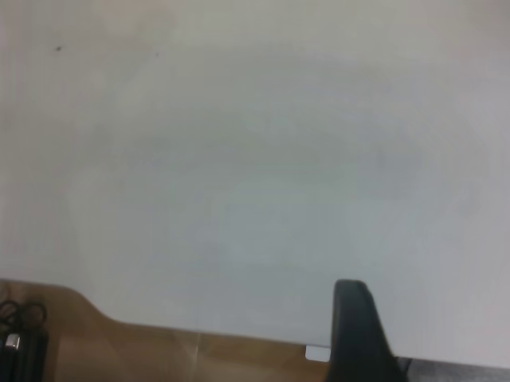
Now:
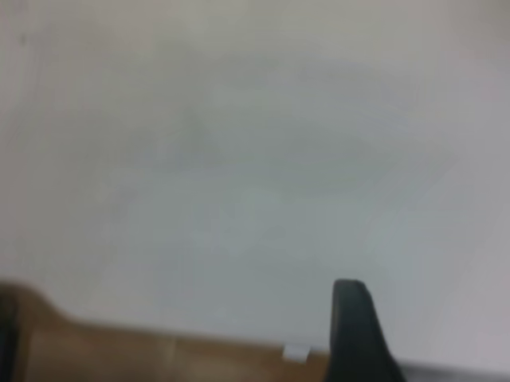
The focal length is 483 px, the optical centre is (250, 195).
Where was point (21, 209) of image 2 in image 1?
[60, 222]
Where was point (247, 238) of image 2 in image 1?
[272, 245]
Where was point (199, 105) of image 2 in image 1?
[223, 120]
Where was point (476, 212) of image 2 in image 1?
[493, 215]
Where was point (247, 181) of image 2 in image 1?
[271, 190]
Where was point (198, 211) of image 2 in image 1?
[225, 220]
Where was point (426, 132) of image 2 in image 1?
[442, 139]
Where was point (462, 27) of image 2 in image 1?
[474, 37]
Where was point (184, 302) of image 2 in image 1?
[215, 307]
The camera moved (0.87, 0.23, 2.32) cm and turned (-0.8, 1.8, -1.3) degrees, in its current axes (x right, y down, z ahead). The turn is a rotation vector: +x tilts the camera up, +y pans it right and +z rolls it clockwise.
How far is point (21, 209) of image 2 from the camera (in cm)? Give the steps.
Match in image 1: (60, 222)
Lens distortion: small
With the camera's turn undone = (60, 222) rotated by (0.8, -1.8, 1.3) degrees = (42, 211)
Parallax in x = 42 - 21 = 21 px
Pixels from centre = 42 - 250 = -208 px
Depth = (focal length · move right - pixels from centre · move ahead) / parallax = (483 · 0.87 - (-208) · 2.32) / 21 = (420.21 - (-482.56)) / 21 = 902.77 / 21 = 43.0 cm
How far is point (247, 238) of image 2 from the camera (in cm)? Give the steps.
Match in image 1: (272, 245)
Lens distortion: small
With the camera's turn undone = (272, 245) rotated by (0.8, -1.8, 1.3) degrees = (256, 238)
Parallax in x = 256 - 247 = 9 px, too small to triangulate
Depth ≈ 42.7 cm
